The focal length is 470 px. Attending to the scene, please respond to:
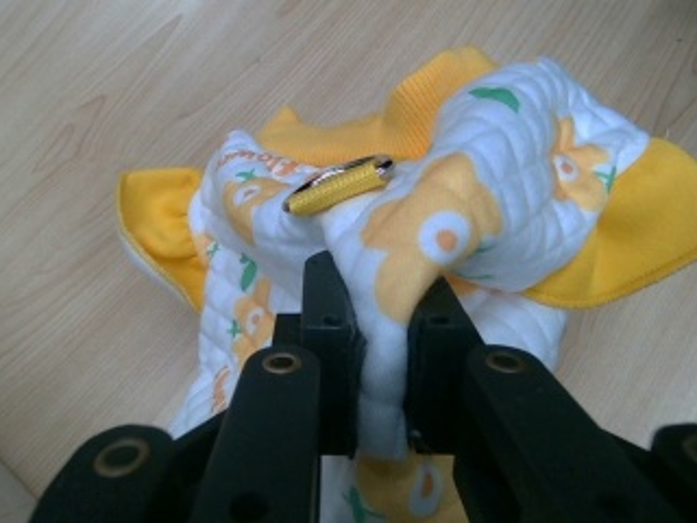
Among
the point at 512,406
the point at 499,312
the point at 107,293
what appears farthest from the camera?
the point at 107,293

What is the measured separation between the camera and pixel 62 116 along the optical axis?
0.27 metres

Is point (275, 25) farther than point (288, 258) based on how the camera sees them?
Yes

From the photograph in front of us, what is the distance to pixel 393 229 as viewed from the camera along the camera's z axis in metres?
0.09

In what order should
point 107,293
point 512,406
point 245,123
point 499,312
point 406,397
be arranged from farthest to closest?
point 245,123 > point 107,293 > point 499,312 > point 406,397 > point 512,406

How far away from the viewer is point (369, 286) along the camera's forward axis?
8.6 centimetres

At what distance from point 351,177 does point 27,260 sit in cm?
22.8

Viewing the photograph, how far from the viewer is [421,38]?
0.935 ft

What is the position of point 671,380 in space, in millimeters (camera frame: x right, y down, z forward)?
(152, 56, 231)

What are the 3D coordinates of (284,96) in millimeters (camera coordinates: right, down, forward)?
(-38, -96, 274)

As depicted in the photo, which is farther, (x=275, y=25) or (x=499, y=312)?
(x=275, y=25)

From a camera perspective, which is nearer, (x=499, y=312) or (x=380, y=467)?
(x=380, y=467)

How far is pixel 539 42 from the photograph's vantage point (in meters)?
0.28

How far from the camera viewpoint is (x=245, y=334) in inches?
6.36

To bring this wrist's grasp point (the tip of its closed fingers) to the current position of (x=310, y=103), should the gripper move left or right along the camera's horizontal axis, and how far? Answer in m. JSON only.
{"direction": "left", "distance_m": 0.025}

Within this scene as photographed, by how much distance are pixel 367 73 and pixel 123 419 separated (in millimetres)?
230

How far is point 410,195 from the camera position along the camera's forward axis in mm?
91

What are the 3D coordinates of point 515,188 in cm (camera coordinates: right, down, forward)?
(3.3, -1.5, 9.8)

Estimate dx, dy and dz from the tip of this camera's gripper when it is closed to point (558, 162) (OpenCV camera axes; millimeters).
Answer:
(51, -33, 9)

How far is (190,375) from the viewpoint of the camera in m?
0.23

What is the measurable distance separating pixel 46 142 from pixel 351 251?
25.8 centimetres

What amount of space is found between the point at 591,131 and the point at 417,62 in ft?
0.56

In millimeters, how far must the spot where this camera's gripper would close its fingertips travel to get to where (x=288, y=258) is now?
25

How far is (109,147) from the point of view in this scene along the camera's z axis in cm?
26.5

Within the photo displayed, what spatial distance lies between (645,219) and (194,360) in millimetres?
195

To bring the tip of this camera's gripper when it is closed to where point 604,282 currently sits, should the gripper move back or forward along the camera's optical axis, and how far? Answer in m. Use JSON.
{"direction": "forward", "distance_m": 0.024}

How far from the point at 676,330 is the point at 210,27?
30.7cm
